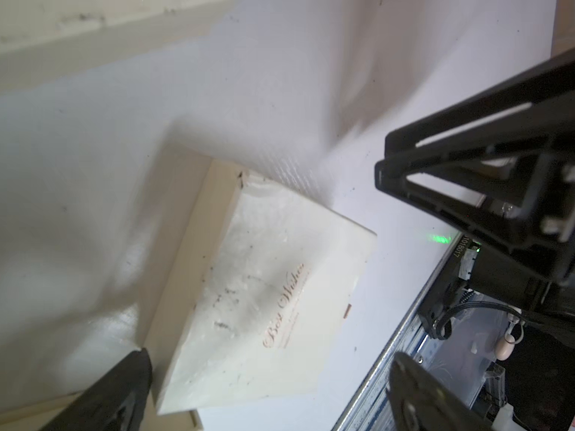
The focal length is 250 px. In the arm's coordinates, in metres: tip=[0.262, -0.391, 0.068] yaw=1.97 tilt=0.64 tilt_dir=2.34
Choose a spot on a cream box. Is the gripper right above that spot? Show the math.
Cream box: at (261, 279)
Going straight down, the gripper lands at: (243, 334)
Offset right in the image ~ 0.007 m
Offset up in the image ~ 0.023 m
Image right, in the arm's axes = (cos(yaw), sin(yaw)) = (cos(1.97), sin(1.97)) = (-0.389, 0.921)
Image up, in the arm's axes = (-sin(yaw), cos(yaw)) = (-0.921, -0.389)
Move = offset right * image right + offset up * image up = 0.007 * (-0.389, 0.921) + 0.023 * (-0.921, -0.389) = (-0.024, -0.002) m
Goal = tip + move = (0.262, -0.391) + (-0.024, -0.002) = (0.238, -0.393) m
Distance to move = sqrt((-0.024)**2 + (-0.002)**2) = 0.024 m
Lined up (within 0.02 m)? 0.024 >= 0.02, so no
